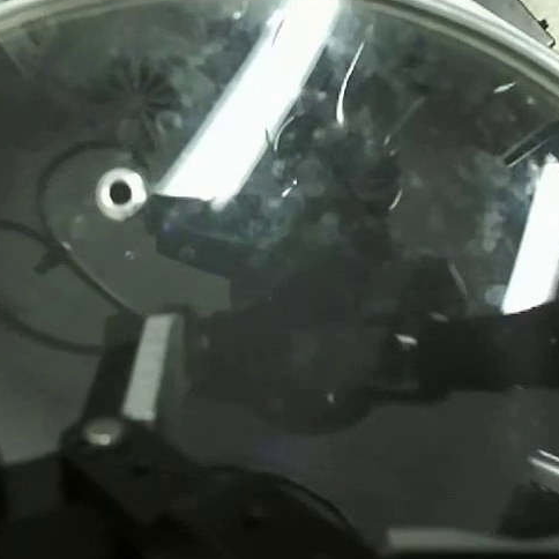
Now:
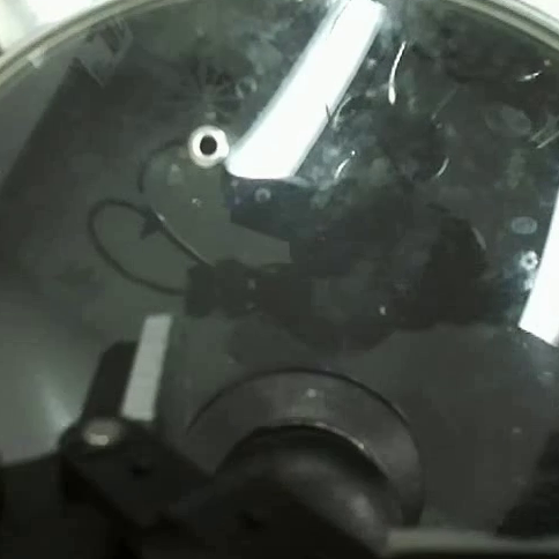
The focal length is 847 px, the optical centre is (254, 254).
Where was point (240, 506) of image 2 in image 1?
on the gripper
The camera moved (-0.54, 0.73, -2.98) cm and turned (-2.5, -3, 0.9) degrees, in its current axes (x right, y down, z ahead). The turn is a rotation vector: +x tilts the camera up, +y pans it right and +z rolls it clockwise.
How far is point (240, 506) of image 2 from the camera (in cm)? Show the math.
In image 1: it moves with the camera, so can't triangulate
Estimated depth ~ 9.3 cm
